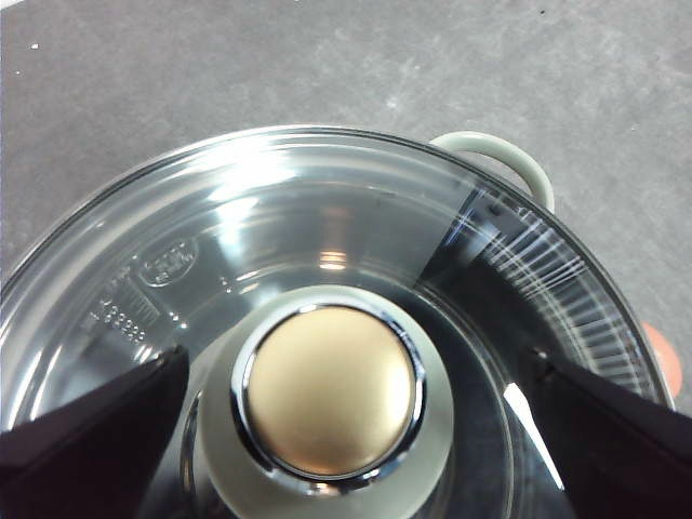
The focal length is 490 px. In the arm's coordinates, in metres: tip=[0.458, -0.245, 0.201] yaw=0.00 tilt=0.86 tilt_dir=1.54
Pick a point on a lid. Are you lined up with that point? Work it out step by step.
Lid: pixel (361, 383)
Spot straight below the gripper: (353, 359)
Gap right in the image ≈ 0.002 m
Gap up in the image ≈ -0.010 m
Image right, in the arm's axes = (cos(yaw), sin(yaw)) = (cos(0.00), sin(0.00)) = (1.000, 0.000)
Image up, in the arm's axes = (-sin(yaw), cos(yaw)) = (0.000, 1.000)
Move = gap right · image right + gap up · image up = 0.002 · (1.000, 0.000) + (-0.010) · (0.000, 1.000) = (0.002, -0.010) m
Goal = tip + move = (0.458, -0.245) + (0.002, -0.010) = (0.460, -0.255) m
Distance to move = √(0.002² + (-0.010)²) = 0.010 m
Lined up (within 0.02 m)? 0.010 < 0.02, so yes
